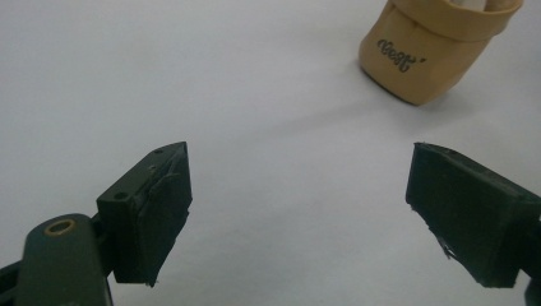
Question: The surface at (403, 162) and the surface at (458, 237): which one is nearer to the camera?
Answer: surface at (458, 237)

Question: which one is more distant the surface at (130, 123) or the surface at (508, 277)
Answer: surface at (130, 123)

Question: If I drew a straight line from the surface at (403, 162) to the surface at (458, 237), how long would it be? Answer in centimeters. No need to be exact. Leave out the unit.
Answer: 12

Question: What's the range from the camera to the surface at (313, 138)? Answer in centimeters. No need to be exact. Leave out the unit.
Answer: 19

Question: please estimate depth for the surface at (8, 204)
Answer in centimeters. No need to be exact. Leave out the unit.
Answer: 15

